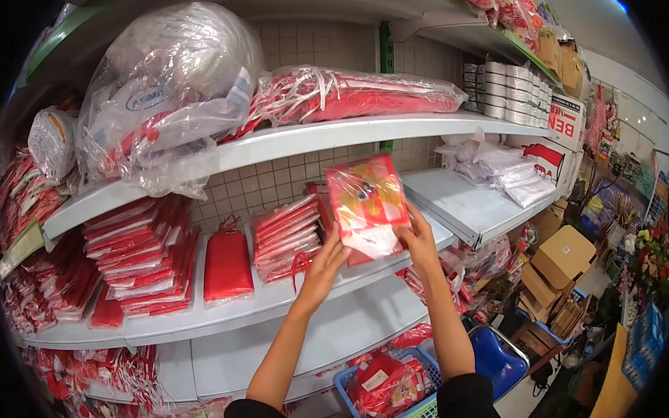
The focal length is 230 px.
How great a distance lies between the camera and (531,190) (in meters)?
0.648

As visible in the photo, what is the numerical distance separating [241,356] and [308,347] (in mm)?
241

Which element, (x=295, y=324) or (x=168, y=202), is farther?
(x=168, y=202)

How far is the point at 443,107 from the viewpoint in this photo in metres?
0.452

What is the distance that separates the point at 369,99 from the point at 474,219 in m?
0.445

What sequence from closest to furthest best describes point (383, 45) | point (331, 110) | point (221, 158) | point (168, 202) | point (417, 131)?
point (221, 158) < point (331, 110) < point (417, 131) < point (168, 202) < point (383, 45)

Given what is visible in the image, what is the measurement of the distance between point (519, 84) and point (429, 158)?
511 millimetres

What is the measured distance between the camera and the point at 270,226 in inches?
17.32

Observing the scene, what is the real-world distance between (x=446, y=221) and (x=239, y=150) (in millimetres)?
562

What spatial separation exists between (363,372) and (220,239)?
2.398 ft

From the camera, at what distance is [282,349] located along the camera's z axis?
308mm

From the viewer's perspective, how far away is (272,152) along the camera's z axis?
0.881 ft

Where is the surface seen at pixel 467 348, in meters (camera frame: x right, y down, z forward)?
(0.240, 0.253, 0.302)

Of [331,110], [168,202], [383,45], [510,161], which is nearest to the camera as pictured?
[331,110]

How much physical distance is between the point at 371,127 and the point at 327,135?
68 mm

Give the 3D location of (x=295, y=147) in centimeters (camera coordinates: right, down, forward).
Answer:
(-4.9, -7.8, 27.9)

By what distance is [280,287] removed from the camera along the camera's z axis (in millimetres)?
441

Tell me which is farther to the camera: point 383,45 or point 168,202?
point 383,45

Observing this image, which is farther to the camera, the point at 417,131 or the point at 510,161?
the point at 510,161

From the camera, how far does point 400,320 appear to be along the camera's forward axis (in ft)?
2.318

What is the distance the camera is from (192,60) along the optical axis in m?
0.146

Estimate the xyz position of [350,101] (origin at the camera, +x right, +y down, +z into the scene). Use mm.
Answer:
(24, -166, 322)

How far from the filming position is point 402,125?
0.332 m
